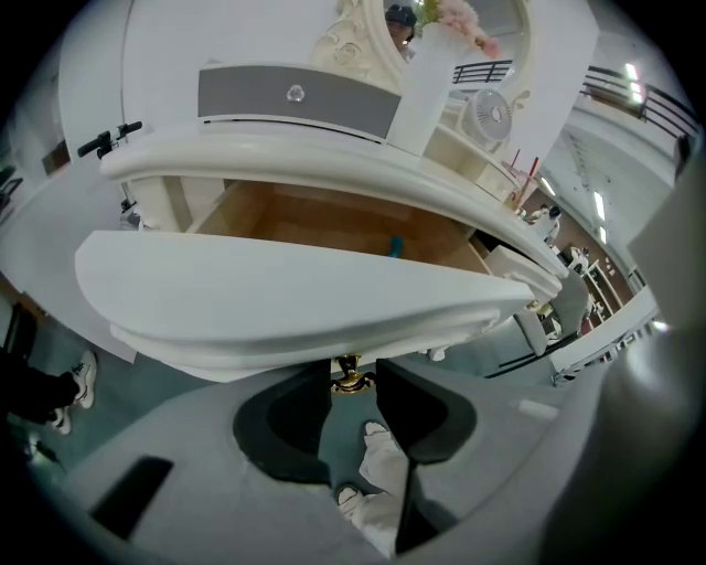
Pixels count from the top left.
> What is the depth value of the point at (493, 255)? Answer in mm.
191 mm
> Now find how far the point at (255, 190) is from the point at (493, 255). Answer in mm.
330 mm
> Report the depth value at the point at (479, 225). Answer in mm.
171 mm
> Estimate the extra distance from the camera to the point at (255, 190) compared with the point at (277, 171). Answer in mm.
82 mm
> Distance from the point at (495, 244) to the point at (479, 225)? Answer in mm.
74 mm
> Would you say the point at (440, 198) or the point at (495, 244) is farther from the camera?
The point at (495, 244)
